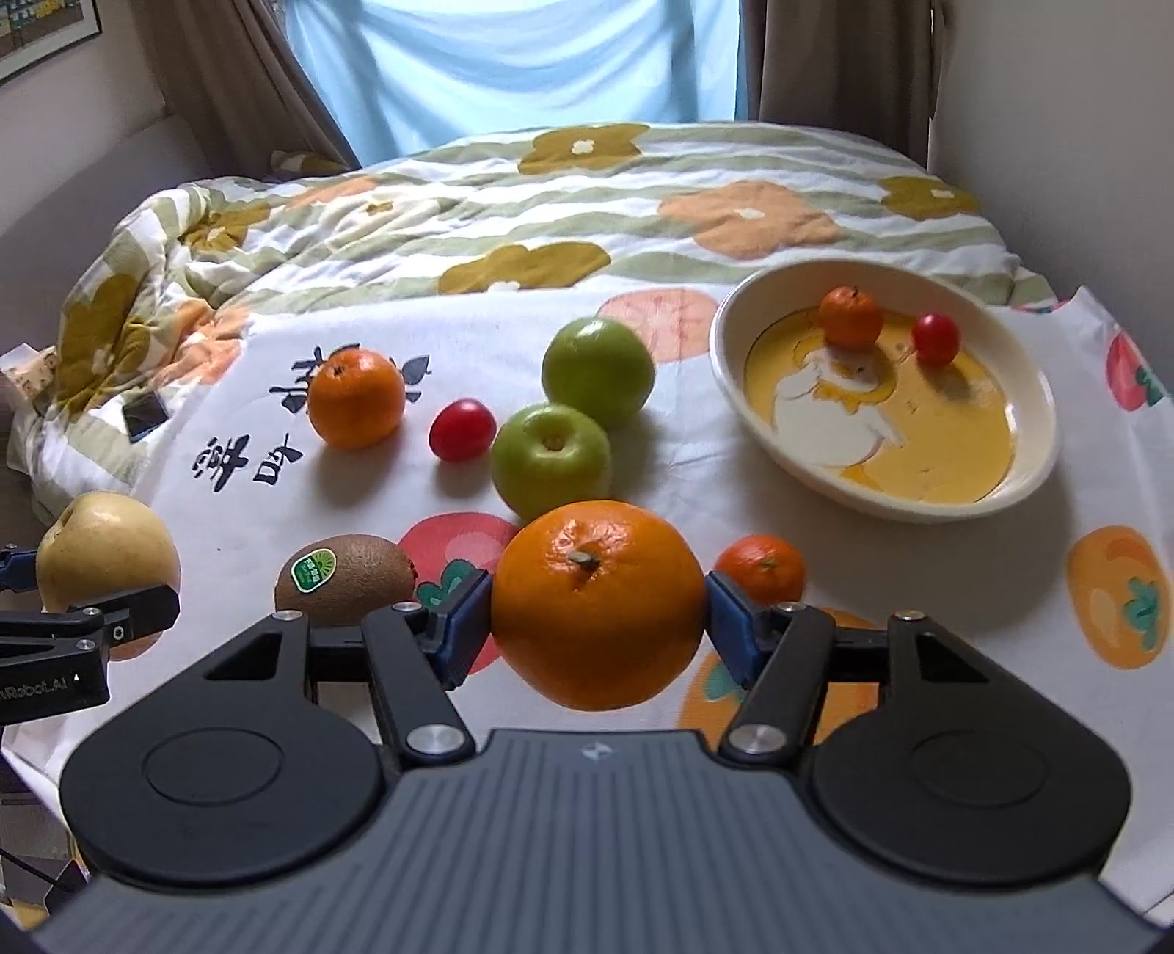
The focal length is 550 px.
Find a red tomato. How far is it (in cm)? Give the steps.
Position in the image: (461, 429)
Endpoints: (447, 462), (478, 400)
Apparent size = √((478 - 447)² + (462 - 400)²) = 69 px
True size ≈ 3.5 cm
Distance = focal length · true size / apparent size = 550 · 3.5 / 69 = 27.9 cm
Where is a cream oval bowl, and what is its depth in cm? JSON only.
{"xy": [733, 337], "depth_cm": 28.4}
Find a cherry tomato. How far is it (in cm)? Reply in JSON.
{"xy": [935, 337], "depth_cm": 26.8}
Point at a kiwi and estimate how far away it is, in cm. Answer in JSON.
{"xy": [345, 580], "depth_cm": 19.8}
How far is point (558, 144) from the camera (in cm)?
108.4
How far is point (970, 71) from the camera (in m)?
0.798
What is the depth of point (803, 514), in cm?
23.6
